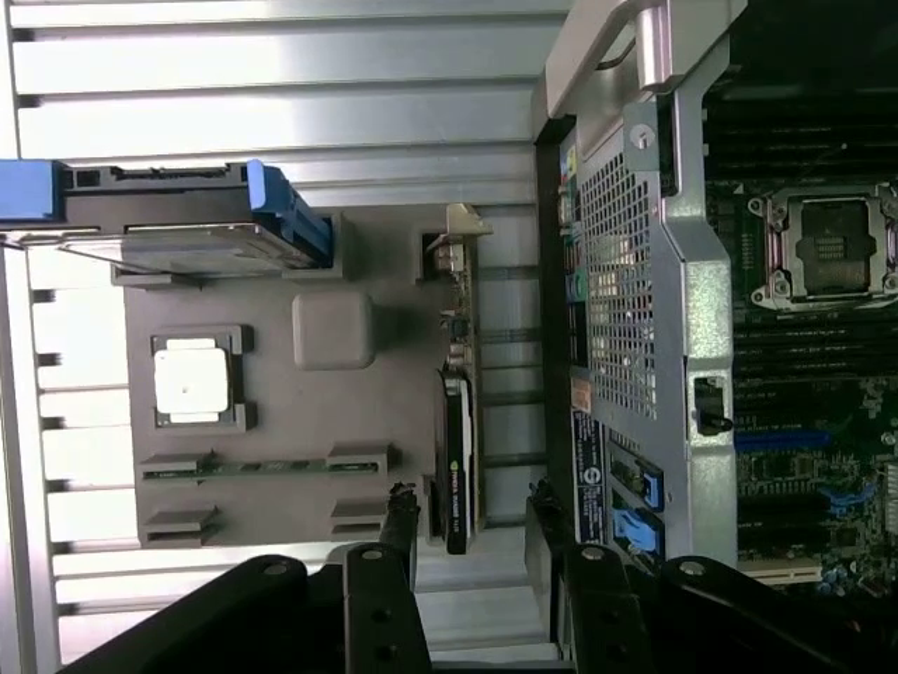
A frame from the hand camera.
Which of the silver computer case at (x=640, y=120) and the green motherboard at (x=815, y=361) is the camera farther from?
Farther: the green motherboard
